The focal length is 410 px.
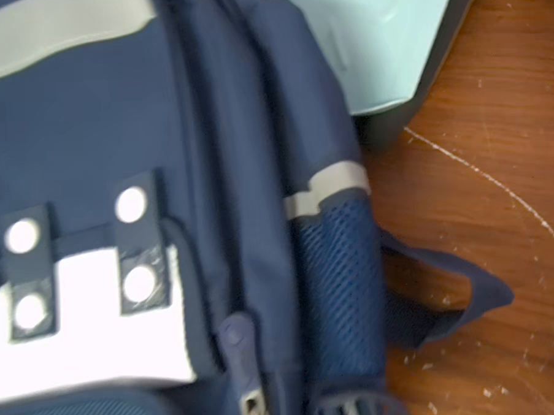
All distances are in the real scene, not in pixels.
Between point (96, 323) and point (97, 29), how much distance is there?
0.12 metres

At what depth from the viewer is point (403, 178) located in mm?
221

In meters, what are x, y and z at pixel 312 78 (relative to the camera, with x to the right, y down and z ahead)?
(0.017, -0.050, 0.179)

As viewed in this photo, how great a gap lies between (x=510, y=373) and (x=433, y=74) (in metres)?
0.14

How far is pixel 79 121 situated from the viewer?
197 millimetres

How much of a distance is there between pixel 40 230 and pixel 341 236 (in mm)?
123

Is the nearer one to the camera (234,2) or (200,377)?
(200,377)

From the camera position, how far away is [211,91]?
18.4 cm

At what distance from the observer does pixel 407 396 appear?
188 mm

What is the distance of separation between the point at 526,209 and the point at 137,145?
18.2 centimetres

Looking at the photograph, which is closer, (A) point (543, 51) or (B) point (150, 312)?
(B) point (150, 312)

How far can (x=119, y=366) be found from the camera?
166 millimetres

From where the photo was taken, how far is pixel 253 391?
145mm

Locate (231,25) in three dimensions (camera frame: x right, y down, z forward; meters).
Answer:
(-0.016, -0.071, 0.191)

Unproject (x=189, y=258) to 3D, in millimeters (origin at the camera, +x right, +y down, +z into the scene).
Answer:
(-31, 19, 163)

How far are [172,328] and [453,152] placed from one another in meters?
0.16

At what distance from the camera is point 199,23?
19.4 cm

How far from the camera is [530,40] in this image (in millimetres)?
213

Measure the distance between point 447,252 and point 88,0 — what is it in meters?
0.19

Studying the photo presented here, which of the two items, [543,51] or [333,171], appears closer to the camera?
[333,171]

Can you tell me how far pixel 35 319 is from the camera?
0.18 m
